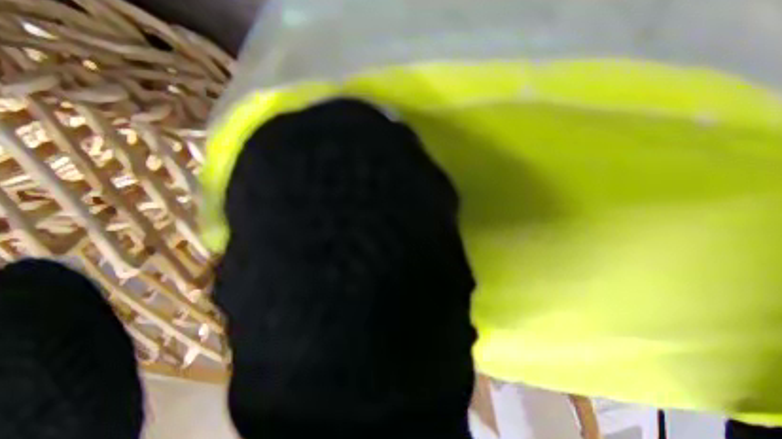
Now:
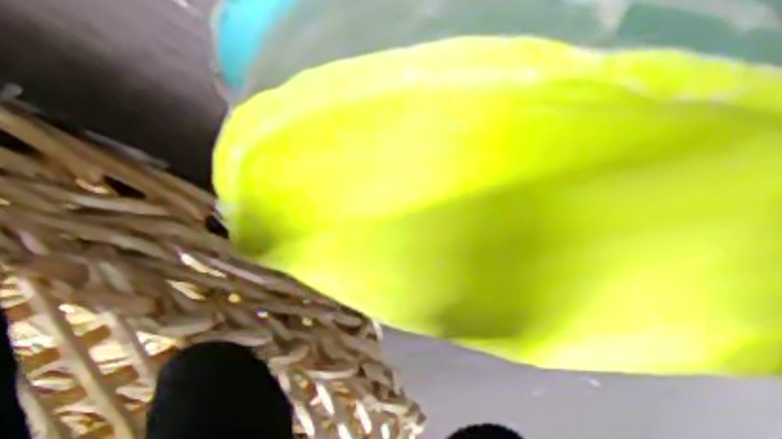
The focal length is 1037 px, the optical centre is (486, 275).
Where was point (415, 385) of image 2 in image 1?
hidden
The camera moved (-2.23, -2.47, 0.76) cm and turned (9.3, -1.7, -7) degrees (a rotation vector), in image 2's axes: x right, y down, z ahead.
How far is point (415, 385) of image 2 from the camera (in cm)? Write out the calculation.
Match in image 1: hidden, so can't triangulate
Depth ~ 36.8 cm
